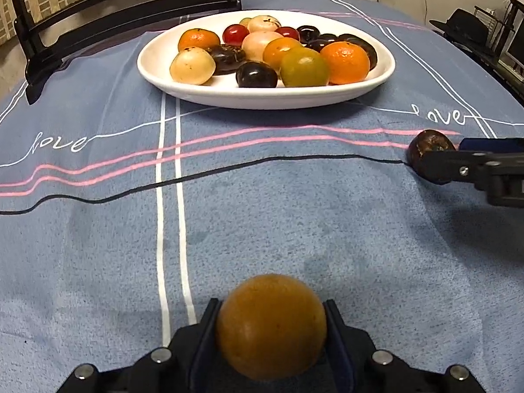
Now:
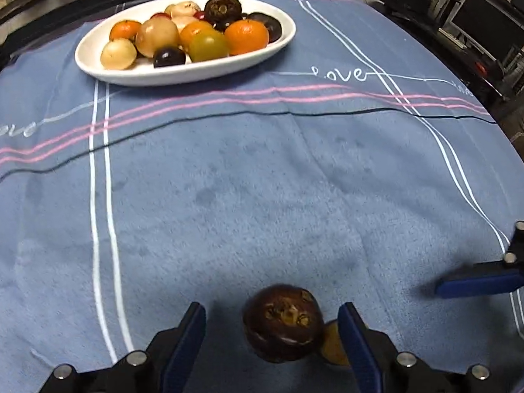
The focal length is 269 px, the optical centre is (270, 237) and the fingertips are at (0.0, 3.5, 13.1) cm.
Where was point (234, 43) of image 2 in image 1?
[333, 68]
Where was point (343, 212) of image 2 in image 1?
[467, 293]
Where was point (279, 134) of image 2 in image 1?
[395, 188]
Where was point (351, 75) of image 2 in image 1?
[451, 118]
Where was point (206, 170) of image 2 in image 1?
[316, 230]
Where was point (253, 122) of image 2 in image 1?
[365, 170]
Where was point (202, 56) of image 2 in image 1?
[297, 80]
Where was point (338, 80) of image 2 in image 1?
[439, 122]
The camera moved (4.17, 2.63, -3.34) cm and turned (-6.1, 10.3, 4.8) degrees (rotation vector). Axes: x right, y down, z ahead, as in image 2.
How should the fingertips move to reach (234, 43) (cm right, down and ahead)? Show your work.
Match in image 1: (333, 68)
Lens distortion: too large to triangulate
Estimated depth ≈ 21.0 cm
Right of the camera ≈ -3.5 cm
Down from the camera ≈ -18.8 cm
Offset = (right, down, depth) - fingertips = (-3.5, -18.8, 21.0) - (0.0, 3.5, 13.1) = (-3.5, -22.3, 7.9) cm
Between the fingers? no
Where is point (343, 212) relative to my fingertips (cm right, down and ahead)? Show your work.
Match in image 1: (467, 293)
Lens distortion: too large to triangulate
Estimated depth ≈ 17.9 cm
Right of the camera = (x - centre x) × depth / focal length = (343 - 270) × 17.9 / 269 = 4.9 cm
Down from the camera = (y - centre y) × depth / focal length = (212 - 237) × 17.9 / 269 = -1.7 cm
Offset = (right, down, depth) - fingertips = (4.9, -1.7, 17.9) - (0.0, 3.5, 13.1) = (4.9, -5.2, 4.8) cm
Between the fingers? no
